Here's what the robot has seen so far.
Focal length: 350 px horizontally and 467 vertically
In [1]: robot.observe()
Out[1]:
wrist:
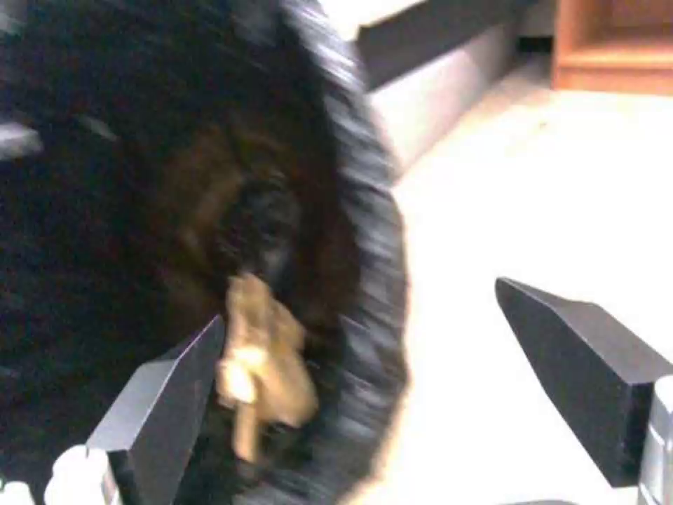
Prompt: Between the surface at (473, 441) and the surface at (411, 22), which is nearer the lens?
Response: surface at (473, 441)

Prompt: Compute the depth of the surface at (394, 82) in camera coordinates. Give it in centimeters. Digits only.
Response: 76.2

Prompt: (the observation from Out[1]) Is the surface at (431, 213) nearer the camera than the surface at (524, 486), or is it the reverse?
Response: surface at (524, 486)

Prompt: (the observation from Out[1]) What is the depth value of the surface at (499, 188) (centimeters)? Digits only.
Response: 78.8

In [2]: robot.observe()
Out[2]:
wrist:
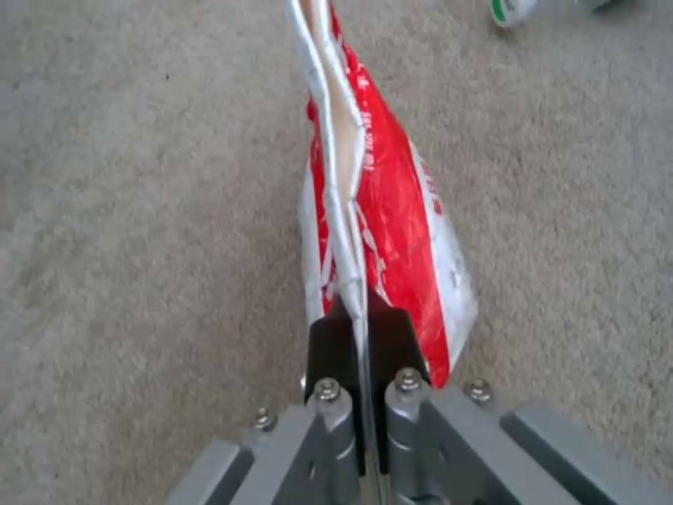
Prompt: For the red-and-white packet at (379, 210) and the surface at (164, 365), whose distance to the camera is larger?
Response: surface at (164, 365)

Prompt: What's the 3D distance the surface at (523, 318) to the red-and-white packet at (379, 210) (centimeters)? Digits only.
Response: 9.6

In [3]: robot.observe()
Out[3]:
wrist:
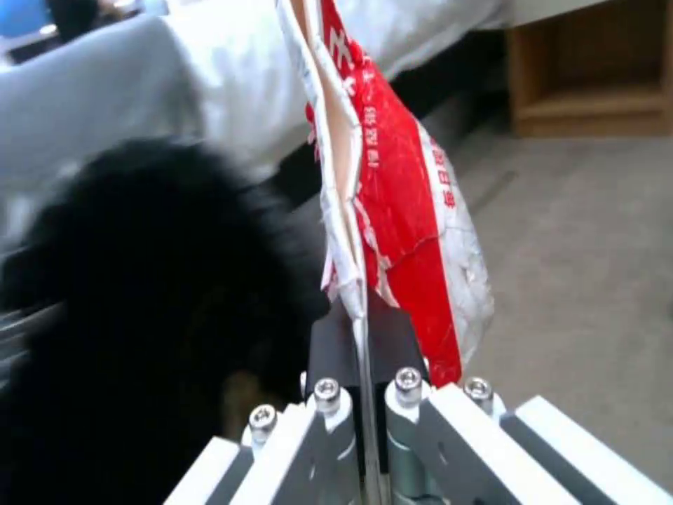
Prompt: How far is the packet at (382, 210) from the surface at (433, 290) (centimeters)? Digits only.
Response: 3.2

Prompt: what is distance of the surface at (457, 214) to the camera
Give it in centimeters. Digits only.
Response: 14.7

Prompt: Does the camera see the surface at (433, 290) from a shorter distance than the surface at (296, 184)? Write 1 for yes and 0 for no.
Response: 1

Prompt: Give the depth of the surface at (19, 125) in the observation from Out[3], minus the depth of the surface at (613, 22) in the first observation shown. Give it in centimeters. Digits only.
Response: -55.2

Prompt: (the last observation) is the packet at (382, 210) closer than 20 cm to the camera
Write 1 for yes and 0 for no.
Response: 1

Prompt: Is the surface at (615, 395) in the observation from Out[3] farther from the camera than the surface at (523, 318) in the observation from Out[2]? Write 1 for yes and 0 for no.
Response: 1

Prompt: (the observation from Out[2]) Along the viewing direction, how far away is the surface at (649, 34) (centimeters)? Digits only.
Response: 25.5

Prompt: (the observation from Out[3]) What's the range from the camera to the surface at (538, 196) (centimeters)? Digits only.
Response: 85.8

